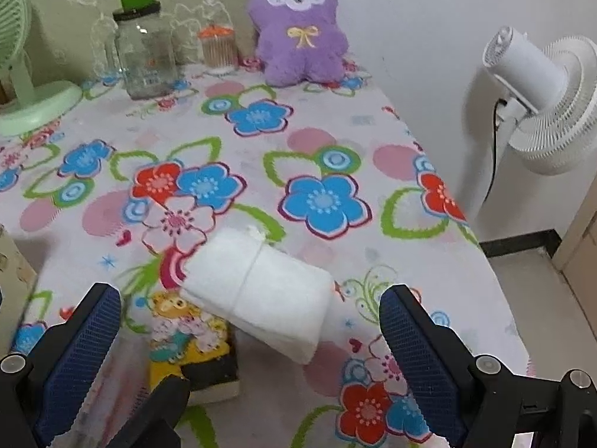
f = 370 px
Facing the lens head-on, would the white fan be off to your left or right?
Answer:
left
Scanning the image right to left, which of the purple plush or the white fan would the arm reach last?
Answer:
the purple plush
